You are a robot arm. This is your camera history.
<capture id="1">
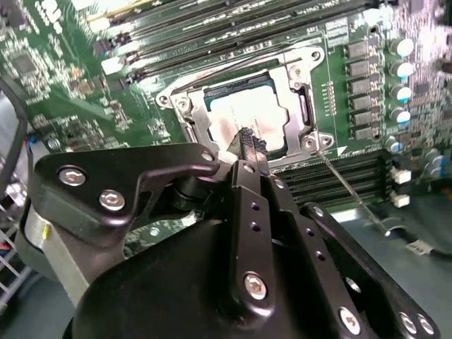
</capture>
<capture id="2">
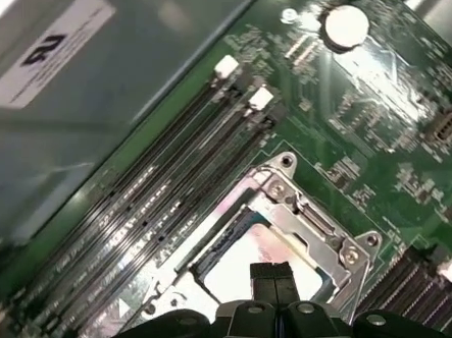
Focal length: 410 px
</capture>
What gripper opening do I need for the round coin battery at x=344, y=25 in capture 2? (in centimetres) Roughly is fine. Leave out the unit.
2

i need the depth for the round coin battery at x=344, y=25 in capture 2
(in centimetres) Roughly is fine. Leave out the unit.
19

